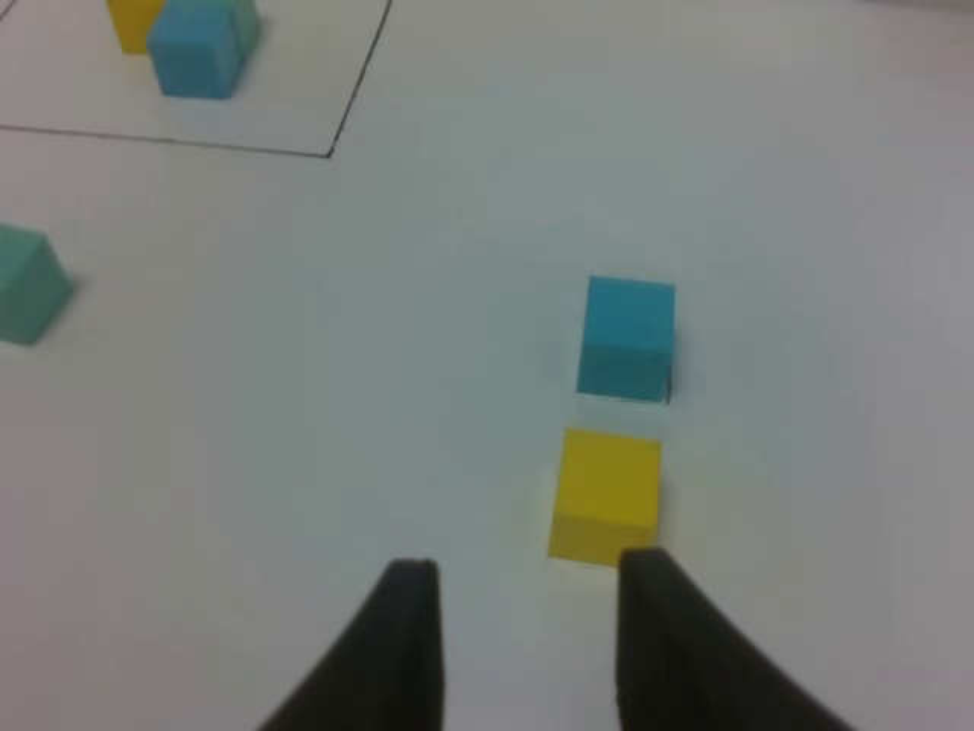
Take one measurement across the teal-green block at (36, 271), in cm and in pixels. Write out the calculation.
Actual size ≈ 5.5 cm
Edge pixels: (36, 232), (36, 341)
Size in pixels = 341 − 232 = 109 px
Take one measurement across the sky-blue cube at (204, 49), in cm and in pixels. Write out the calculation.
Actual size ≈ 5.8 cm
Edge pixels: (147, 46), (240, 52)
Size in pixels = √((240 − 147)² + (52 − 46)²) = 93 px
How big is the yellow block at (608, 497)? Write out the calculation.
Actual size ≈ 5.2 cm
Edge pixels: (599, 562), (617, 436)
Size in pixels = √((617 − 599)² + (562 − 436)²) = 127 px
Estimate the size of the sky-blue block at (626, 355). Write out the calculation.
Actual size ≈ 5.6 cm
Edge pixels: (621, 398), (635, 280)
Size in pixels = √((635 − 621)² + (398 − 280)²) = 119 px
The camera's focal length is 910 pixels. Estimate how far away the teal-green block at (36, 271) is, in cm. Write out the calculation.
Distance = focal length × actual size ÷ size in pixels = 910 × 5.5 ÷ 109 = 45.9 cm
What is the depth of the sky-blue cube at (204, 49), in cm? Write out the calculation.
Distance = focal length × actual size ÷ size in pixels = 910 × 5.8 ÷ 93 = 56.8 cm
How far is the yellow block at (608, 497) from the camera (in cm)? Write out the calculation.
Distance = focal length × actual size ÷ size in pixels = 910 × 5.2 ÷ 127 = 37.3 cm
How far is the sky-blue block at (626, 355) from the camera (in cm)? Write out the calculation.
Distance = focal length × actual size ÷ size in pixels = 910 × 5.6 ÷ 119 = 42.8 cm
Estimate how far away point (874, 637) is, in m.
0.36
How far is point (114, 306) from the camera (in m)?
0.48
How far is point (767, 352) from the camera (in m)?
0.45
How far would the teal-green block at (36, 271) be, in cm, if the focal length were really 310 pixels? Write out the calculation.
Distance = focal length × actual size ÷ size in pixels = 310 × 5.5 ÷ 109 = 15.6 cm
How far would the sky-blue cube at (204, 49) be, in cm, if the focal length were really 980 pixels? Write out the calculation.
Distance = focal length × actual size ÷ size in pixels = 980 × 5.8 ÷ 93 = 61.1 cm
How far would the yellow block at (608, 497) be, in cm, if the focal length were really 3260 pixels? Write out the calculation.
Distance = focal length × actual size ÷ size in pixels = 3260 × 5.2 ÷ 127 = 133.5 cm
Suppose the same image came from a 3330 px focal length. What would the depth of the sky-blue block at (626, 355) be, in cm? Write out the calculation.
Distance = focal length × actual size ÷ size in pixels = 3330 × 5.6 ÷ 119 = 156.7 cm
